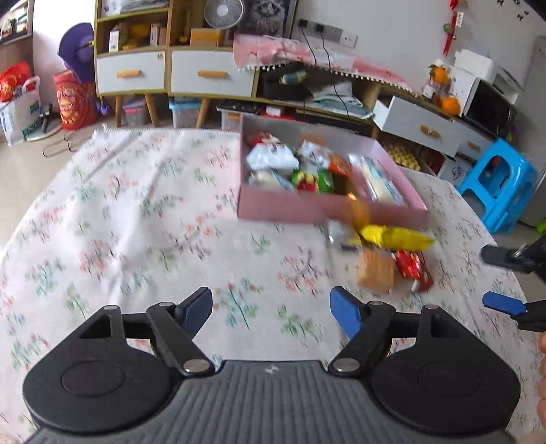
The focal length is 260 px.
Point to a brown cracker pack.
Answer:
(375,273)

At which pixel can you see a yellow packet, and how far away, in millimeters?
(396, 237), 229 millimeters

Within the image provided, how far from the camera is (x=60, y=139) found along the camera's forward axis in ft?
3.016

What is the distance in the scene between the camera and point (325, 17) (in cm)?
89.8

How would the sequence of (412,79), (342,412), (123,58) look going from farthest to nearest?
(412,79) → (123,58) → (342,412)

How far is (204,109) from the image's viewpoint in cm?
103.6

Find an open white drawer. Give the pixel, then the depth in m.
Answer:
[413,119], 0.888 m

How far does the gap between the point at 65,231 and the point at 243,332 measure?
0.738 feet

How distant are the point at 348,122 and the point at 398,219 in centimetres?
93.5

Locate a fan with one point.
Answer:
(222, 12)

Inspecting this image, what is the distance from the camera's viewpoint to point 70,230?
0.719 feet

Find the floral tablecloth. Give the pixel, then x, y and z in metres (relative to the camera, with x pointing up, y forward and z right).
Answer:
(136, 218), at (0.014, 0.249, -0.146)

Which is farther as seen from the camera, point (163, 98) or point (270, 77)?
point (163, 98)

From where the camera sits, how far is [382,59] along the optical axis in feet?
3.400

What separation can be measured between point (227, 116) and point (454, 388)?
1197 mm

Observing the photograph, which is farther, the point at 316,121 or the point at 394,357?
the point at 316,121

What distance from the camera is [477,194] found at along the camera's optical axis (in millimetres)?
1048

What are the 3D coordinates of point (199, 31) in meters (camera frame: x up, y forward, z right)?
(0.808, 0.758, -0.288)

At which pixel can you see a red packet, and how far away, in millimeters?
(413, 268), 245 millimeters

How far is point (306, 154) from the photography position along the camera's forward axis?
0.293 metres

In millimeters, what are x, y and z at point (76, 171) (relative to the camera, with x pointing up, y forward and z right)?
(89, 287, -286)

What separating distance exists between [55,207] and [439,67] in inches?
62.20

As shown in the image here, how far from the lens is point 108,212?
0.248 m
